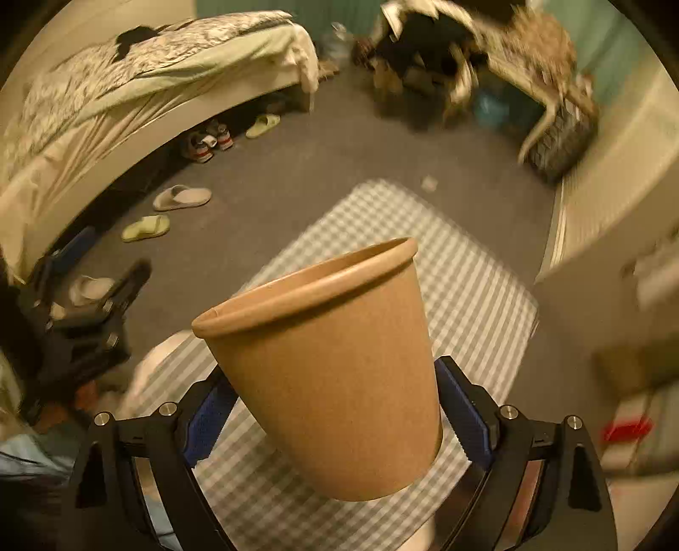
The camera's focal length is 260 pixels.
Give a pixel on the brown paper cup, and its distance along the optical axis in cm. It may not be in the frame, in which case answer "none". (331, 368), 7.0 cm
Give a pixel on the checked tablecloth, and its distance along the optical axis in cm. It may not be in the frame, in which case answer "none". (476, 271), 38.7 cm
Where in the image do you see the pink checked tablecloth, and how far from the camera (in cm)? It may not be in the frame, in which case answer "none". none
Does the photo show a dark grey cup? No
